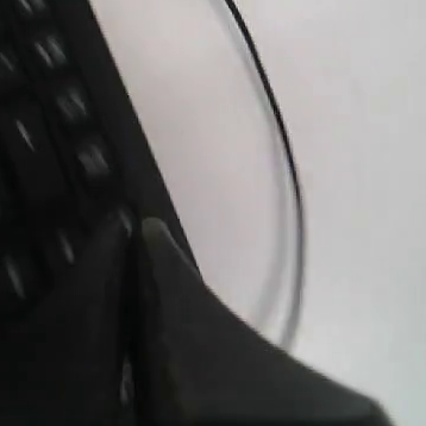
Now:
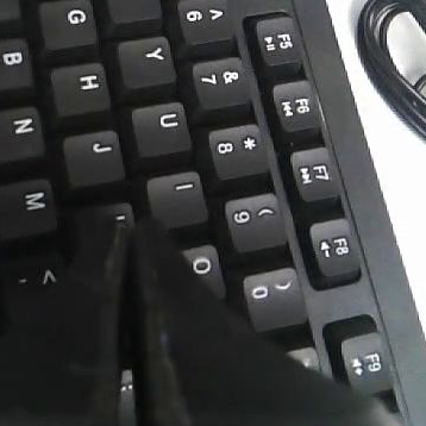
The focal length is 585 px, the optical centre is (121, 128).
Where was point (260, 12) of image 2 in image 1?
out of view
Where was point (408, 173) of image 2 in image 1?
out of view
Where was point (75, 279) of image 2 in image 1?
on the gripper
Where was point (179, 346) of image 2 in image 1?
on the gripper
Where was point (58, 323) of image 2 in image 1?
on the gripper
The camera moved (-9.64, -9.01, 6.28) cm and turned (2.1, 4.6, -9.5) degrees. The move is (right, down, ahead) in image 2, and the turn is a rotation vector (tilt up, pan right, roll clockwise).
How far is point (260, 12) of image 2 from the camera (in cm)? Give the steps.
Same point in image 1: out of view, so can't triangulate
Depth by eye: about 16.7 cm
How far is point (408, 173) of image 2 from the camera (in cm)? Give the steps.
Same point in image 1: out of view, so can't triangulate
Depth by eye: about 18.5 cm
